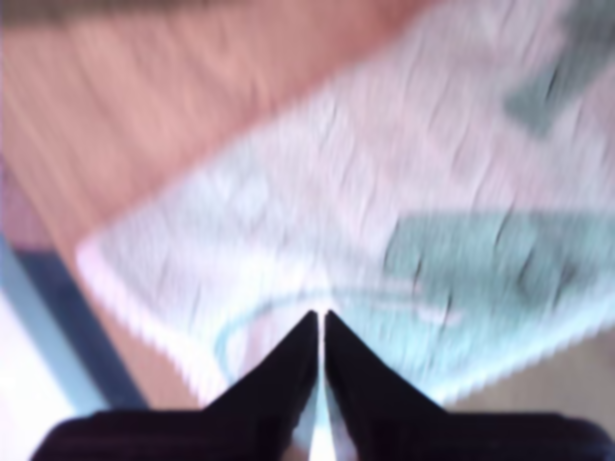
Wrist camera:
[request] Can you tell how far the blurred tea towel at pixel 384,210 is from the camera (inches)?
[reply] 6.9in, roughly.
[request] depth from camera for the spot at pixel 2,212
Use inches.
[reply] The depth is 7.8in.
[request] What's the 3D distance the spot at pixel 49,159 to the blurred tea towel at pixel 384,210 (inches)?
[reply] About 5.9in, straight-line.
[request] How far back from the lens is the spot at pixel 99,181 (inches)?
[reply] 7.6in or so.
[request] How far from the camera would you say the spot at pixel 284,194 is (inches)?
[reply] 7.1in from the camera.
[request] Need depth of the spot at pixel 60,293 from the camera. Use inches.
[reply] The depth is 7.7in.
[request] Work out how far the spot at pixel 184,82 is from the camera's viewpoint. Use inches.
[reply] That's 7.4in.
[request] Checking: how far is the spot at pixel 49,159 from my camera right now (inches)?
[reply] The depth is 7.7in.
